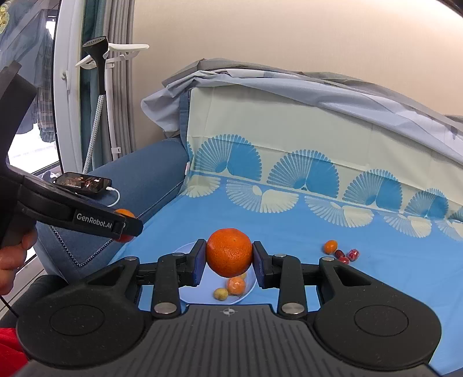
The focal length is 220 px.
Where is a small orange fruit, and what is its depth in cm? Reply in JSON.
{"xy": [229, 248], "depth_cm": 12.9}
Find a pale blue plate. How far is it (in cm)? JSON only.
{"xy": [201, 293], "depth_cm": 40.7}
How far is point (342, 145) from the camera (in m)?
0.712
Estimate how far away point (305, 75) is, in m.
0.744
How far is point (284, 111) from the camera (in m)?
0.740
